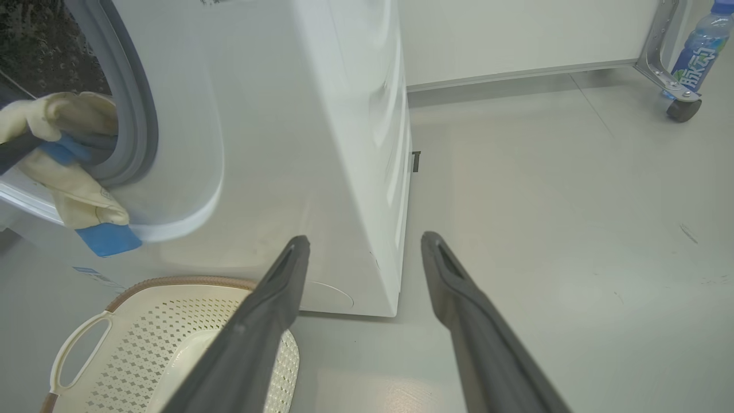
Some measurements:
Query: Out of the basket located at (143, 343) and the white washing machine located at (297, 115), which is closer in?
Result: The white washing machine
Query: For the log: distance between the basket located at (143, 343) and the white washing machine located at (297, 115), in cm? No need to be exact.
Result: 51 cm
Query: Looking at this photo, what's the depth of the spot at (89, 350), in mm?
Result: 392 mm
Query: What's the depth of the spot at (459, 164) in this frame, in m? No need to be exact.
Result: 0.64 m
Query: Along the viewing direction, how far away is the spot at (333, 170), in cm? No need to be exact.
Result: 21 cm
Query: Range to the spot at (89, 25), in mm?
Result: 172 mm
